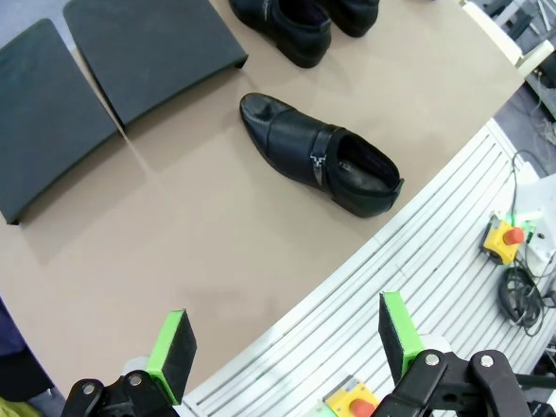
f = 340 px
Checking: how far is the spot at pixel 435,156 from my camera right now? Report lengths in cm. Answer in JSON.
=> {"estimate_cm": 58.1}
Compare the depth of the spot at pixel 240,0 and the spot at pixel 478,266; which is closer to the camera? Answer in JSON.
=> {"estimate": "spot at pixel 240,0"}
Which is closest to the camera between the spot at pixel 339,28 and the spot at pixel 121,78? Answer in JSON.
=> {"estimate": "spot at pixel 121,78"}
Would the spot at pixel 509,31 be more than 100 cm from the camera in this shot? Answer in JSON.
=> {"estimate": true}
